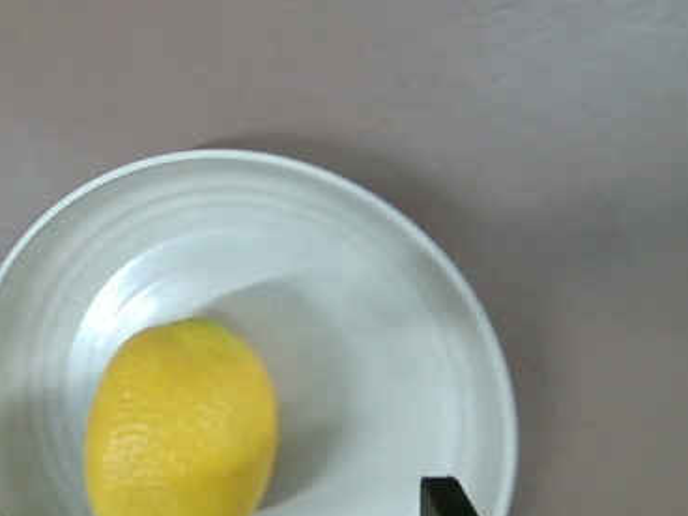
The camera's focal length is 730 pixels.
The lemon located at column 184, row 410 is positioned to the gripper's left.
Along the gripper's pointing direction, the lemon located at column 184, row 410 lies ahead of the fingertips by 2.1 inches.
